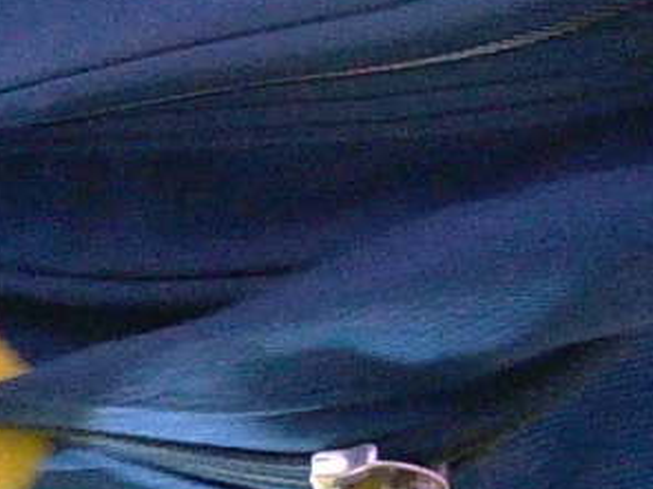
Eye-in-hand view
Straight-line distance, the surface at (x=392, y=127) to the surface at (x=116, y=56): 51 mm.
The surface at (x=280, y=63) appears at a camera distance of 141 mm.
Looking through the camera, the surface at (x=116, y=56) is about 152 mm away.
In camera coordinates, the surface at (x=268, y=430) has a depth of 105 mm.
Measured point to point, the surface at (x=315, y=220) and the surface at (x=268, y=430) are 54 mm apart.
The distance from the camera to the surface at (x=158, y=204) is 165 mm.
From the lens, the surface at (x=315, y=220) is about 151 mm away.
The surface at (x=392, y=127) has a depth from the camera of 143 mm.
